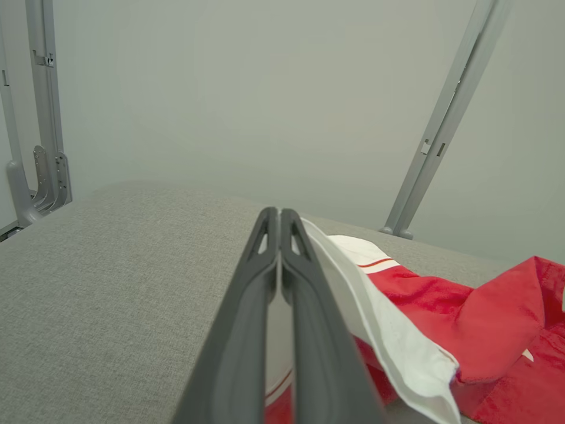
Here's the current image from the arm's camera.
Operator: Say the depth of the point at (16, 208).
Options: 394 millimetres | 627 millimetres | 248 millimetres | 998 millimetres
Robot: 627 millimetres
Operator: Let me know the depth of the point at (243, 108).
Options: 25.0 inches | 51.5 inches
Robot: 25.0 inches
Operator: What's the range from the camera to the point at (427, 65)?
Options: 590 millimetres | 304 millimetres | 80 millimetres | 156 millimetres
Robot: 590 millimetres
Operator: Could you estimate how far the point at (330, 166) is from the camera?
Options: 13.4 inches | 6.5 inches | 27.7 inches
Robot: 27.7 inches
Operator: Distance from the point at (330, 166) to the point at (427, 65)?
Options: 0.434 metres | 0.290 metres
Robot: 0.290 metres
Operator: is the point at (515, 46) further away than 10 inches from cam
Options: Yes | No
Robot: Yes
